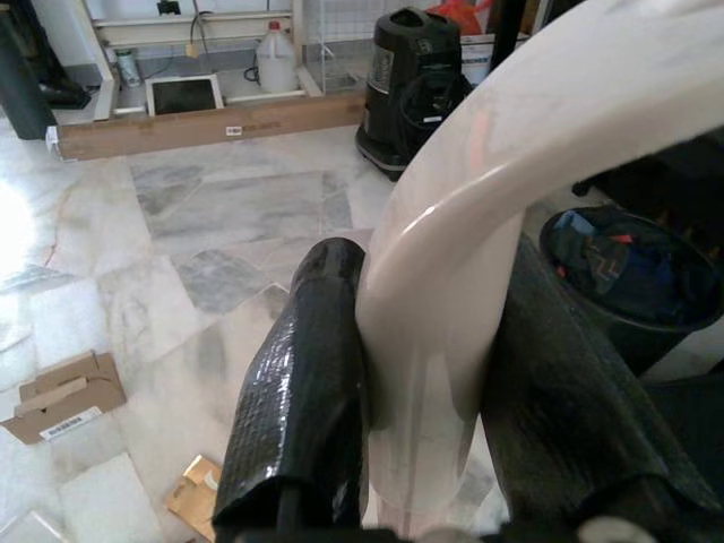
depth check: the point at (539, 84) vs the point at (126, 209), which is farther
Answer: point at (126, 209)
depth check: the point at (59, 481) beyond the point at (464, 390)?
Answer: Yes
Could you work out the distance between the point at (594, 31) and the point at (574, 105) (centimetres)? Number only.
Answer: 1.5
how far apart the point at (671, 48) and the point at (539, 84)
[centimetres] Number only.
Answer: 2.2
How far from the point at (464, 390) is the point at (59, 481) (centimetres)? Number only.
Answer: 90.7
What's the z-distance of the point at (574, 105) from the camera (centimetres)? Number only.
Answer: 7.9
